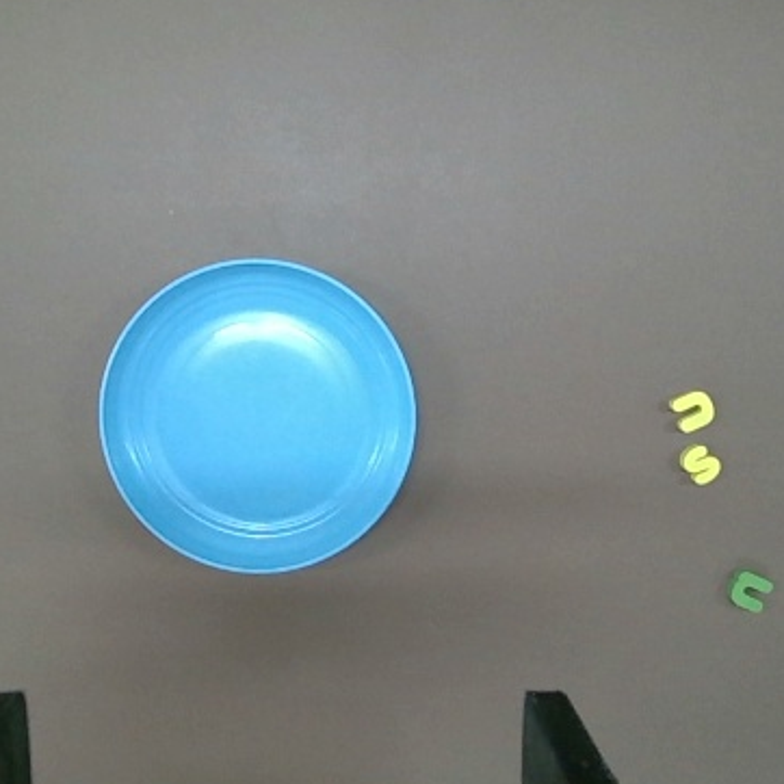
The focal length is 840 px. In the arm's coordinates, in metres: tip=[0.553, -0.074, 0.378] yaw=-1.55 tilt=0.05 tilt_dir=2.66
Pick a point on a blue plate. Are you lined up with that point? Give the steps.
Blue plate: pixel (260, 399)
Spot straight below the gripper: (329, 413)
Gap right in the image ≈ -0.044 m
Gap up in the image ≈ 0.010 m
Image right, in the arm's axes = (cos(yaw), sin(yaw)) = (cos(-1.55), sin(-1.55)) = (0.021, -1.000)
Image up, in the arm's axes = (-sin(yaw), cos(yaw)) = (1.000, 0.021)
Move = gap right × image right + gap up × image up = -0.044 × (0.021, -1.000) + 0.010 × (1.000, 0.021) = (0.009, 0.044) m
Target = tip + move = (0.553, -0.074) + (0.009, 0.044) = (0.562, -0.030) m
Distance to move = √(0.009² + 0.044²) = 0.045 m
Lined up (within 0.02 m)? 0.045 ≥ 0.02, so no
